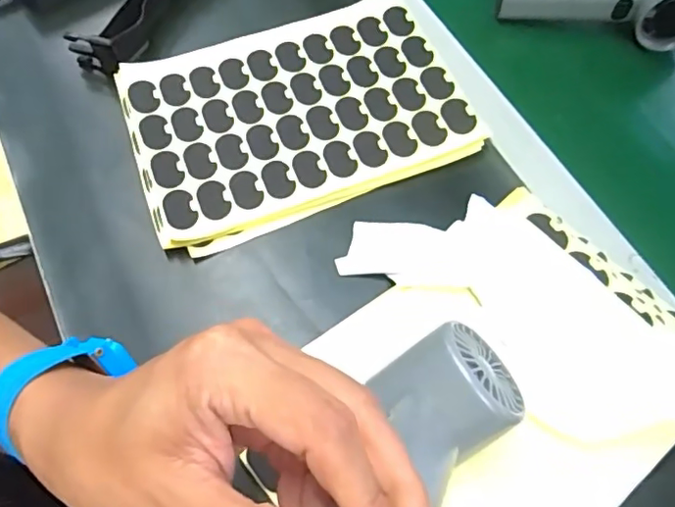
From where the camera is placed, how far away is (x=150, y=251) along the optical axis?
35.5 centimetres

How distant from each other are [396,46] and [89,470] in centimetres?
34.9

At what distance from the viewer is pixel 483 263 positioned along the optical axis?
13.49 inches

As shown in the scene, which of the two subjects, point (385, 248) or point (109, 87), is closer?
point (385, 248)

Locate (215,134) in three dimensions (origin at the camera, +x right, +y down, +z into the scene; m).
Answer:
(-0.085, -0.082, 0.386)

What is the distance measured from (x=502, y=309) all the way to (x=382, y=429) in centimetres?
18.3

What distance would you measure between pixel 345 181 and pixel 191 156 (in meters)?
0.105

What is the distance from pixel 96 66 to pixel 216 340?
34.3 centimetres

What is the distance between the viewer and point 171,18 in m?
0.438

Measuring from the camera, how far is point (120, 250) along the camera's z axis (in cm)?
35.5

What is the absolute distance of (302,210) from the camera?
368mm

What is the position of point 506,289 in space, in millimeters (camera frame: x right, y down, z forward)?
(100, 21, 339)

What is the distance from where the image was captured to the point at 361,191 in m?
0.376

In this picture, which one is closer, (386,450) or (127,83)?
(386,450)

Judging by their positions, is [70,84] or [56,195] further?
[70,84]

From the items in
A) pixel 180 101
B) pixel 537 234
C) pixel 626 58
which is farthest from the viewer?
pixel 626 58

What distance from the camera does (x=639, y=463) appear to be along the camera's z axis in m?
0.298

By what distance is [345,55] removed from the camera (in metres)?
0.415

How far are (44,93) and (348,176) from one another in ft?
0.790

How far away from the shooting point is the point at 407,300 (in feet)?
1.104

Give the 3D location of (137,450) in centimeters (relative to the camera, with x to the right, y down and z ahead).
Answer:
(-5.8, 5.6, 16.4)

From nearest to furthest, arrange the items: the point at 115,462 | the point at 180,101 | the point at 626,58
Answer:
1. the point at 115,462
2. the point at 180,101
3. the point at 626,58

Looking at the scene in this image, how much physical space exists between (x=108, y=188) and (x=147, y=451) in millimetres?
255
